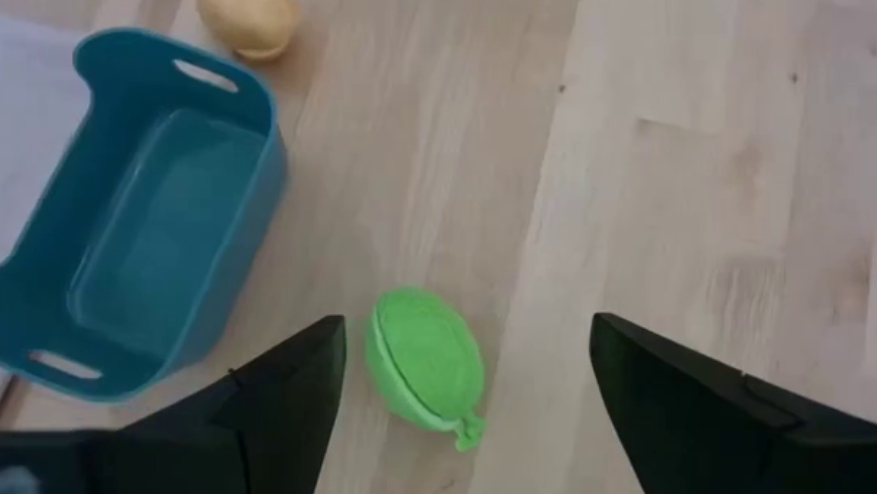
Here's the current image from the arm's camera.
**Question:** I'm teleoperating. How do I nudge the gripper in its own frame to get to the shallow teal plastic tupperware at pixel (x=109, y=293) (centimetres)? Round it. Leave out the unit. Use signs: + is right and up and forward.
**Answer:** [-17, -5, 12]

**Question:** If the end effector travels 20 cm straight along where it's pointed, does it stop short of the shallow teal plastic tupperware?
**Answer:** no

